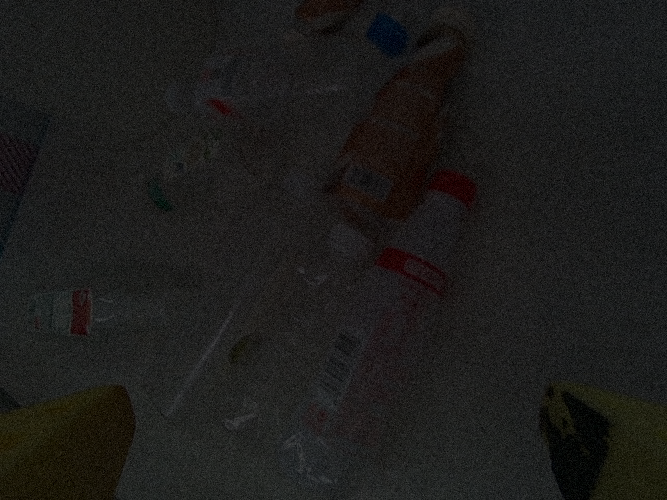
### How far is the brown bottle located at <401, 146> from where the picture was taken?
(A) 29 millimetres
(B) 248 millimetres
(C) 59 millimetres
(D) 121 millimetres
B

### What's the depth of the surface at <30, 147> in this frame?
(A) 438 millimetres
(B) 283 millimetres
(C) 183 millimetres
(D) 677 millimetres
D

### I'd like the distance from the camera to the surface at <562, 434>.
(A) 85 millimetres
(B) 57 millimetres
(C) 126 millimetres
A

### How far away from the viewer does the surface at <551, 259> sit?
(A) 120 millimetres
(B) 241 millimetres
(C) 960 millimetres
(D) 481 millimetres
B

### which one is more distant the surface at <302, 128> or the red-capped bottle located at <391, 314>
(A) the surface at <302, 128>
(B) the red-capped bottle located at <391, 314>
A

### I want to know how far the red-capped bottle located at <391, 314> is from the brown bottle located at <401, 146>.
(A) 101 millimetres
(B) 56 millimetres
A

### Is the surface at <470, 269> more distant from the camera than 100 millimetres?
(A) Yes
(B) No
A

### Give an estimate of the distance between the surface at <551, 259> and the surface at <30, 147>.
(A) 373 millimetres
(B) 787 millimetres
B

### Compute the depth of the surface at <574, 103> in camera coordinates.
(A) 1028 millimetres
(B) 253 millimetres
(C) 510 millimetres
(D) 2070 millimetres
B

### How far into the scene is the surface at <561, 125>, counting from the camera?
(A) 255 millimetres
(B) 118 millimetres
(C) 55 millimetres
A

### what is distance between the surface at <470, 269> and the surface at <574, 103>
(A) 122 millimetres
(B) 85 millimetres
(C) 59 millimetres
A

